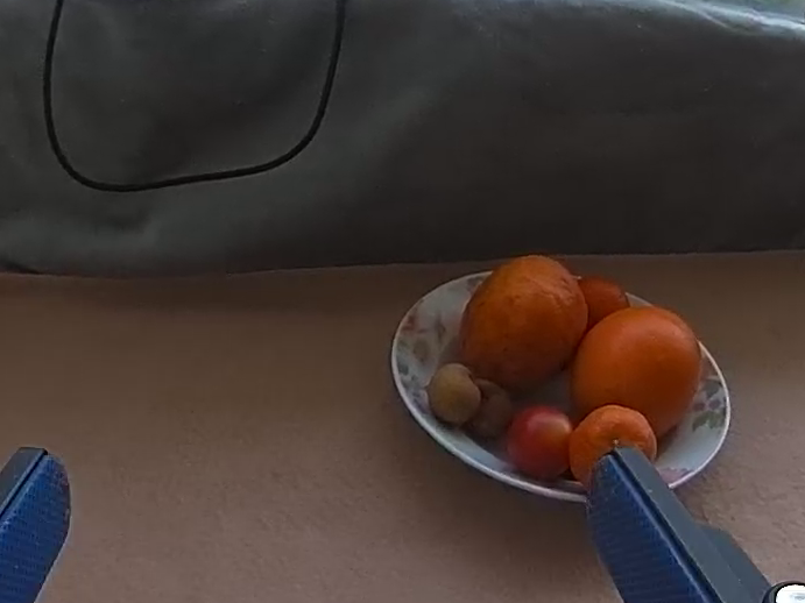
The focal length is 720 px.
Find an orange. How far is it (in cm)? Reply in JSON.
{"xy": [527, 317], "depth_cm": 32.7}
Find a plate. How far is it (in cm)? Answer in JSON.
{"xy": [430, 332], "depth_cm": 37.9}
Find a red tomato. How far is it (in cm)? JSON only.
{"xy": [539, 432], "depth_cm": 29.1}
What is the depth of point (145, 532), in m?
0.288
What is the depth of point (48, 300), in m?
0.417
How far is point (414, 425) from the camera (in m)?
0.351
